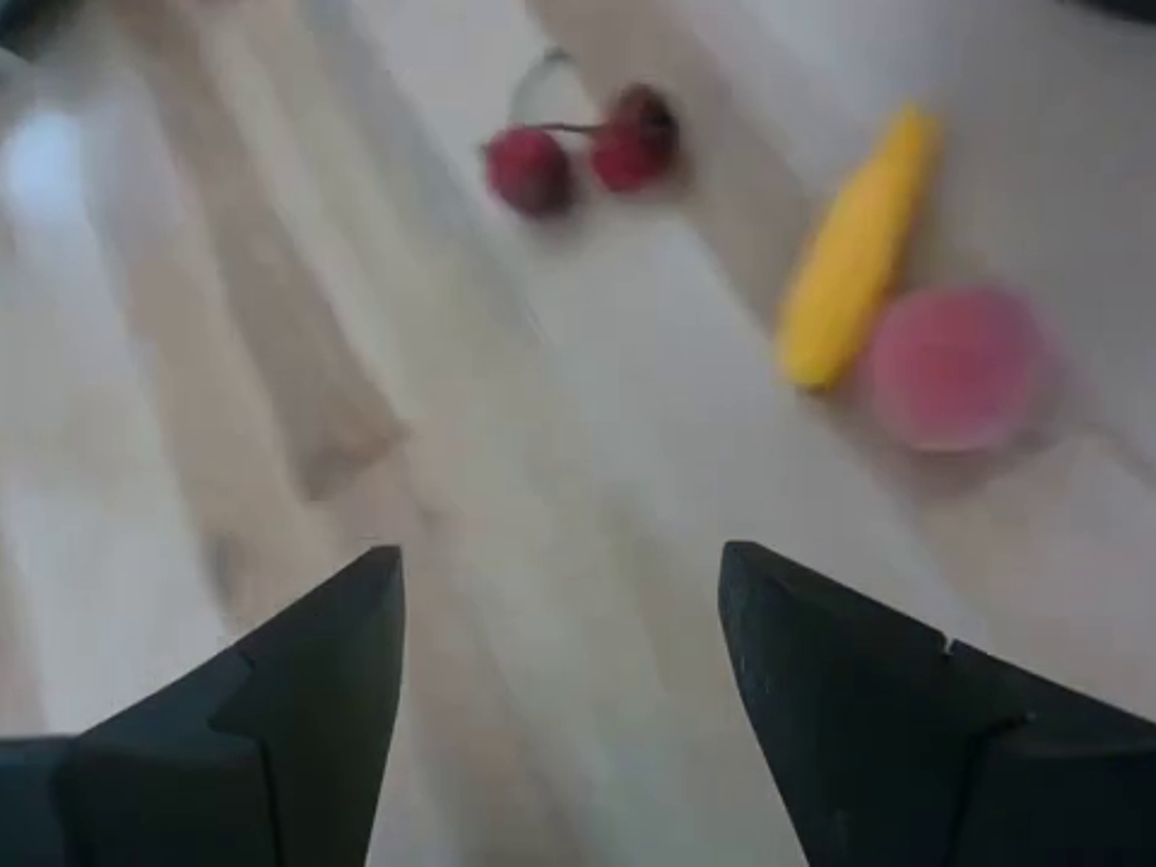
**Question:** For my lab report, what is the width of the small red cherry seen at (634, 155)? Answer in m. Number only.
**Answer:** 0.020

